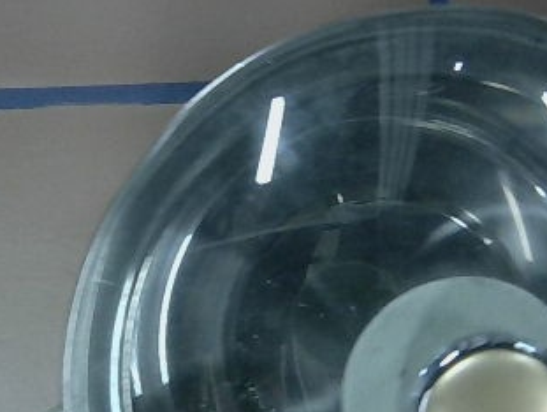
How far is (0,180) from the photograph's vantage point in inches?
15.32

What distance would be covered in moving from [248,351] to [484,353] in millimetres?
147

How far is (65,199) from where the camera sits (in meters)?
0.391

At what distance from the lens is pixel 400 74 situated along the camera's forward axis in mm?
286

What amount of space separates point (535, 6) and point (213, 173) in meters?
0.208

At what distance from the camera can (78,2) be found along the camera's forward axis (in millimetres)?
393

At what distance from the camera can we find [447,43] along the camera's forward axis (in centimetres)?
27.6

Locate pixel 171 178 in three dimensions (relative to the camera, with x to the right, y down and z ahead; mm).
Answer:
(-34, -9, 272)

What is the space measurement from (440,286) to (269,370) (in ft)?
0.418

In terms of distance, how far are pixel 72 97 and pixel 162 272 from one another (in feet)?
0.479

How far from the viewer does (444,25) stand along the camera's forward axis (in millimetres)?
272

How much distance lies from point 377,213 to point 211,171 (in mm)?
86

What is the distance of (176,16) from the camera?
0.396m

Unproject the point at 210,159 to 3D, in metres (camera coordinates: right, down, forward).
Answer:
(-0.022, -0.016, 0.280)

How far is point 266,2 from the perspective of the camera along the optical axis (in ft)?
1.307

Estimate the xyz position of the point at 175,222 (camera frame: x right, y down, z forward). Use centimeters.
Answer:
(-3.4, 0.6, 28.0)

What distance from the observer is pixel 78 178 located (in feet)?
1.285
